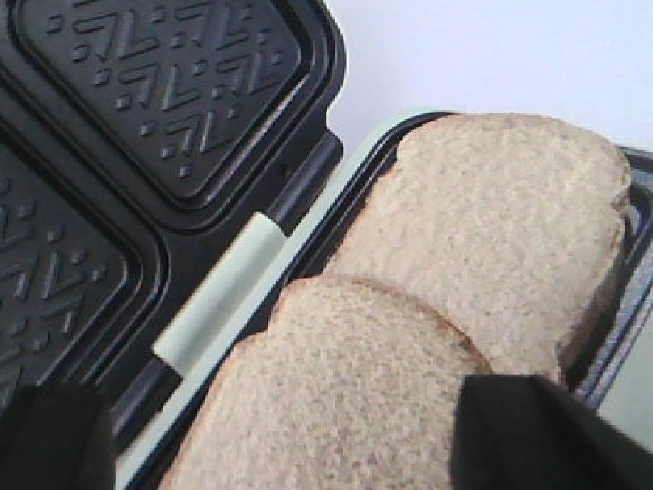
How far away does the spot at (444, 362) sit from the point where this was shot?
24.4 cm
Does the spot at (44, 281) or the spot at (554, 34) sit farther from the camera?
The spot at (554, 34)
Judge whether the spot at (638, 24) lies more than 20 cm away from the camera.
Yes
